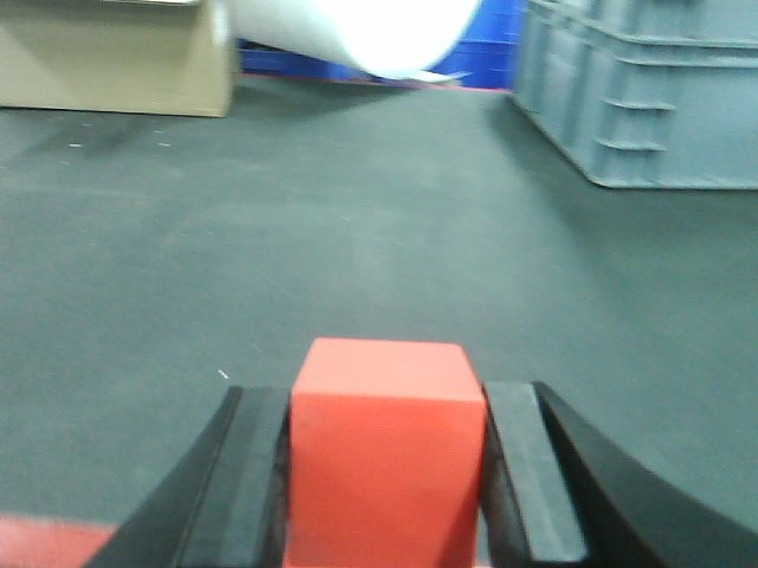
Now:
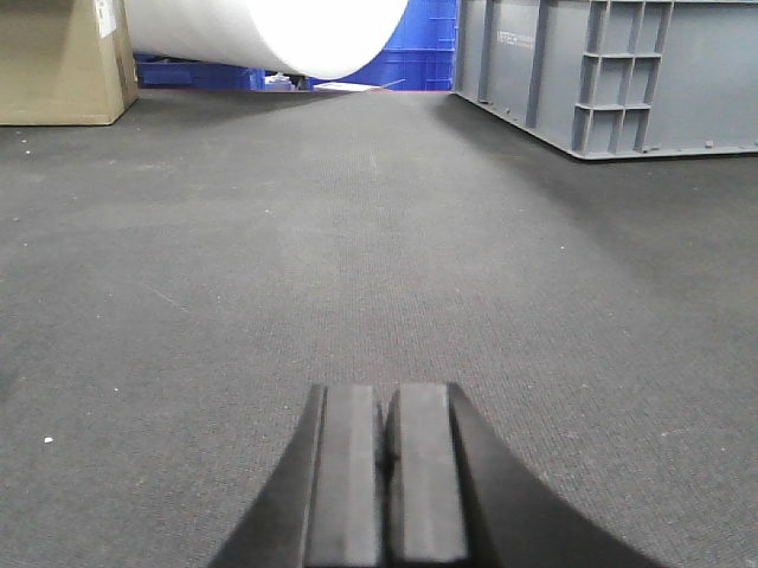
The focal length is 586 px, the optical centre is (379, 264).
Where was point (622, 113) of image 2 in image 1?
[638, 152]
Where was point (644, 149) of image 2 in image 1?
[657, 181]
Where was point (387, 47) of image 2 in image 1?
[457, 40]
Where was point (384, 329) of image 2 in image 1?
[420, 324]
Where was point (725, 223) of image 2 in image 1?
[695, 258]
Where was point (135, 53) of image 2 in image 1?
[237, 42]
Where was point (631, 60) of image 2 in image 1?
[649, 111]
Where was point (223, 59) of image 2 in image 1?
[311, 56]
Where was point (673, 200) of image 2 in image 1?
[662, 232]
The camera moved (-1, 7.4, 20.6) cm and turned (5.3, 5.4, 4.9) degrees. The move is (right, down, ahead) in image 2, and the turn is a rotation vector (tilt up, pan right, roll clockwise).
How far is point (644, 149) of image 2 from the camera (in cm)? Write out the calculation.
Match in image 1: (657, 181)
Lens distortion: small
Corrected for the turn = (657, 181) rotated by (-5.3, -5.4, -4.9) degrees = (584, 218)
Disparity in y = 218 - 149 = 69 px
Pixels from centre = 218 - 264 = -46 px
Depth = (focal length × move down - pixels from centre × move ahead) / disparity = (586 × 7.4 - (-46) × 20.6) / 69 = (4336.4 - (-947.6)) / 69 = 5284 / 69 = 76.6 cm
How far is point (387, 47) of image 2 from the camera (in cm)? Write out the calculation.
Match in image 1: (457, 40)
Lens distortion: small
Corrected for the turn = (457, 40) rotated by (-5.3, -5.4, -4.9) degrees = (383, 98)
Disparity in y = 98 - 47 = 51 px
Pixels from centre = 98 - 264 = -166 px
Depth = (focal length × move down - pixels from centre × move ahead) / disparity = (586 × 7.4 - (-166) × 20.6) / 51 = (4336.4 - (-3419.6)) / 51 = 7756 / 51 = 152.1 cm
